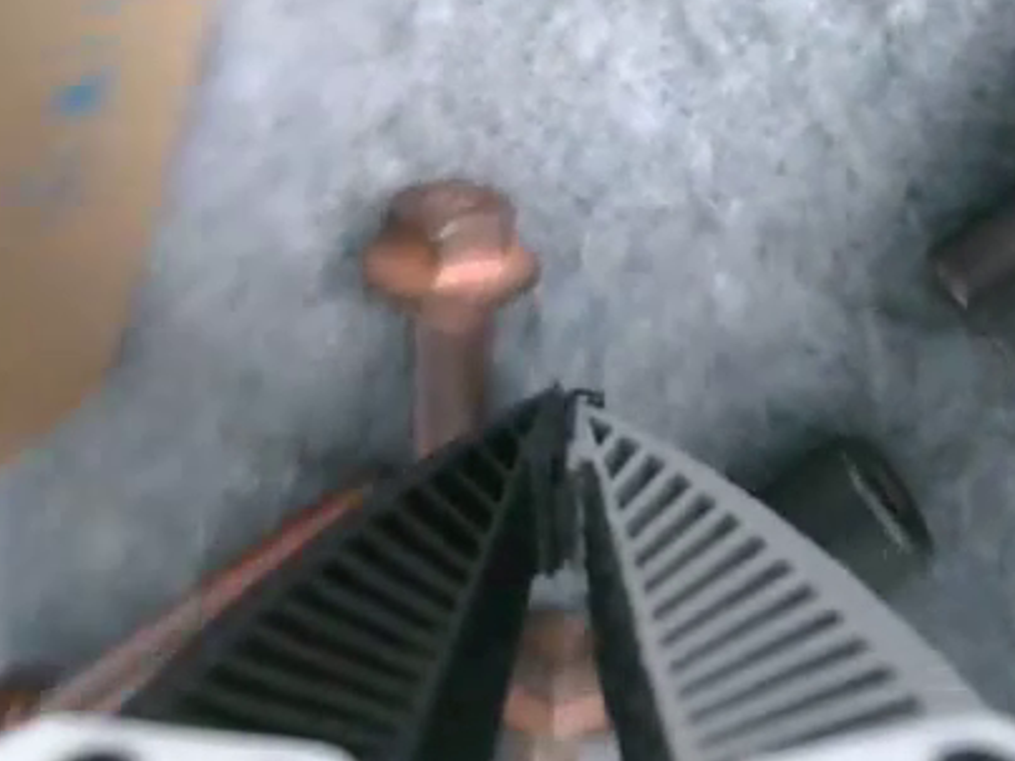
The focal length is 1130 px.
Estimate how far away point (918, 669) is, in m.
0.085
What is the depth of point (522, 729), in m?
0.144
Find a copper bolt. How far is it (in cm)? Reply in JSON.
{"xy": [452, 260], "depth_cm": 12.3}
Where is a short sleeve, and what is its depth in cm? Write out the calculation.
Position in the image: (857, 507)
Edge pixels: (796, 455), (925, 556)
Size in pixels = √((925 − 796)² + (556 − 455)²) = 164 px
Real size ≈ 1.8 cm
Distance = focal length × real size ÷ size in pixels = 1130 × 1.8 ÷ 164 = 12.4 cm
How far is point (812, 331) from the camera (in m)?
0.135
